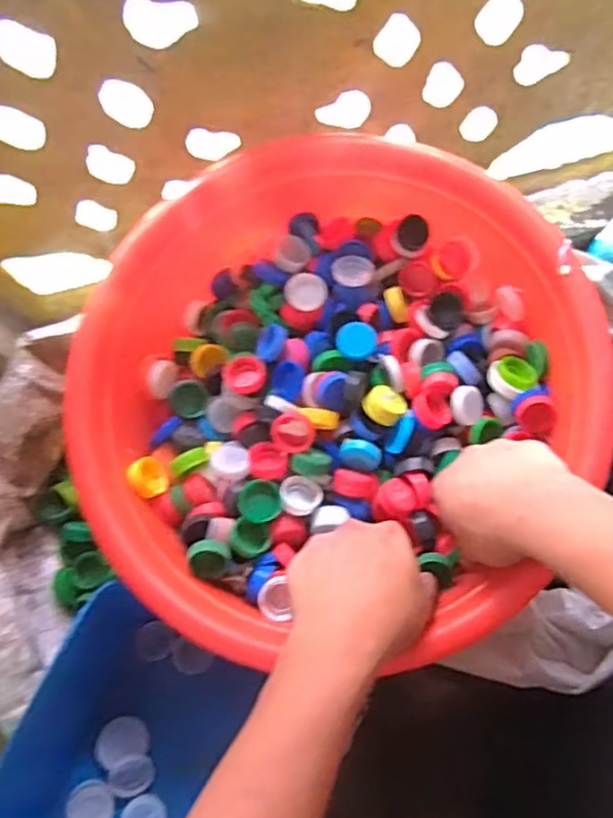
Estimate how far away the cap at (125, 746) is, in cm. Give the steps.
Edge pixels: (93, 751), (148, 730)
True span ≈ 4.7 cm
Span in the image = √((148 - 93)² + (751 - 730)²) = 59 px
Focal length ≈ 660 px
Distance from the camera = focal length × true span / span in the image = 660 × 4.7 / 59 = 52.6 cm
